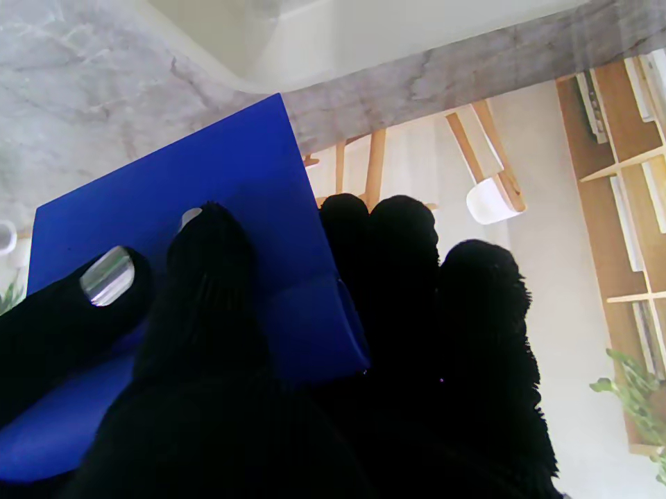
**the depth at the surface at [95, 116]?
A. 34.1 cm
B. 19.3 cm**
A

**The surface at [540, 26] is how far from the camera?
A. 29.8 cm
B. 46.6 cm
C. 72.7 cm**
A

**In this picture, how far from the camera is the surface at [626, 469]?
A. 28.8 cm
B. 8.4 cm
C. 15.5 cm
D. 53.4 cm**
A

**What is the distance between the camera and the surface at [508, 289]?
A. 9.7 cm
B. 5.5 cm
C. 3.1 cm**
A

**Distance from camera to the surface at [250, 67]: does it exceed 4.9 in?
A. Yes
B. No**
A

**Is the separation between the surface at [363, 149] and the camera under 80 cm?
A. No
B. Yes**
B

